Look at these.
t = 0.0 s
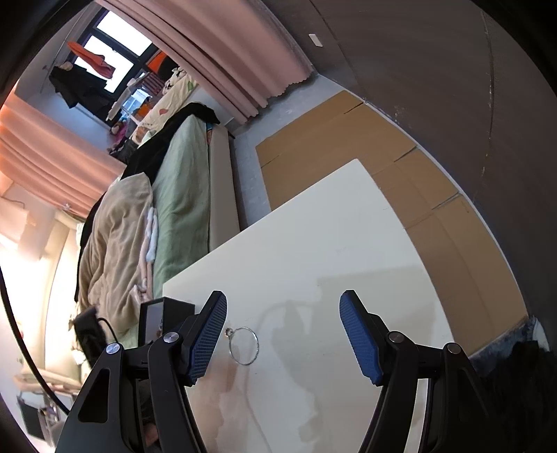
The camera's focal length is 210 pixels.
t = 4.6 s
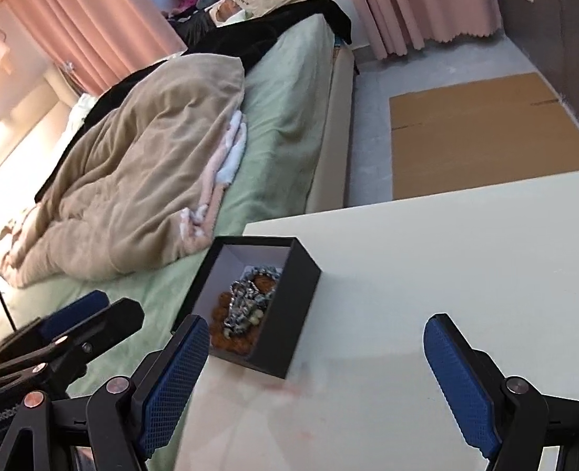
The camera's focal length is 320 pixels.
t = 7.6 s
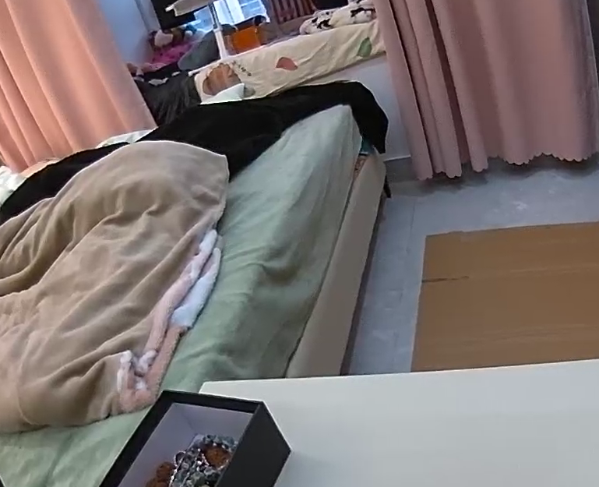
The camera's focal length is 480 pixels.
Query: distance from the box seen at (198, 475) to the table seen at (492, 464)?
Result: 8.0 inches
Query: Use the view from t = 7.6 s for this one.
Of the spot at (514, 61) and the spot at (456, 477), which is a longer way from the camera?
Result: the spot at (514, 61)
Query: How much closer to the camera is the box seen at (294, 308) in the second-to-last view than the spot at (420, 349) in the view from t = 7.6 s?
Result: 29.0 inches
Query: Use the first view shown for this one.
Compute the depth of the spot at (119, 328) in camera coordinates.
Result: 15.8 inches
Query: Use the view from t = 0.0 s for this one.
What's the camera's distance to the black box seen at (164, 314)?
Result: 10.4 inches
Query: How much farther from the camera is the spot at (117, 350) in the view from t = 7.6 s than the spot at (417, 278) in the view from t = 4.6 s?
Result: 9.7 inches
